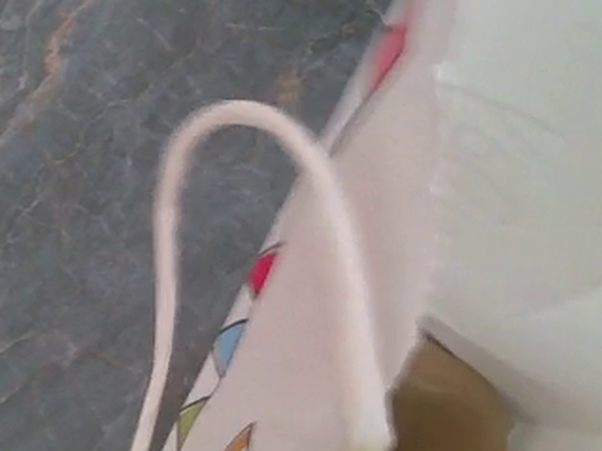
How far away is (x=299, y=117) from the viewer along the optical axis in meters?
0.360

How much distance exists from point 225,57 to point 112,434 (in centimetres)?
18.5

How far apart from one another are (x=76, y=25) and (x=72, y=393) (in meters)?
0.175

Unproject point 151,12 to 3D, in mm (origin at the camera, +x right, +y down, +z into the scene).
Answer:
(-72, -103, 361)

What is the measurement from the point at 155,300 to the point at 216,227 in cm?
4.4

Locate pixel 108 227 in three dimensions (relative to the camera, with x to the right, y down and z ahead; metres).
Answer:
(-0.089, 0.001, 0.337)

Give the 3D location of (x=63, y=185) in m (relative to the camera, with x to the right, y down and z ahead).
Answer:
(-0.111, -0.019, 0.338)

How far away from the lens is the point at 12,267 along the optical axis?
0.327m

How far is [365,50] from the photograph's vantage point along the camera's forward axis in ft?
1.218

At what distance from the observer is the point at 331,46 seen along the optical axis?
36.9 centimetres

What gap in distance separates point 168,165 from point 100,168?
32 mm

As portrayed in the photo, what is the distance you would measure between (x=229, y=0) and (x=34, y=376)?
0.660 ft

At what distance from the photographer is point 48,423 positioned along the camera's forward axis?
1.034 ft

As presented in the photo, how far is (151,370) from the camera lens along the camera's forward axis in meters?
0.326

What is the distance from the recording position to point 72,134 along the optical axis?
34.3cm

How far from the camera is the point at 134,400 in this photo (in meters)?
0.323

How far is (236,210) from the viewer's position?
1.138 feet
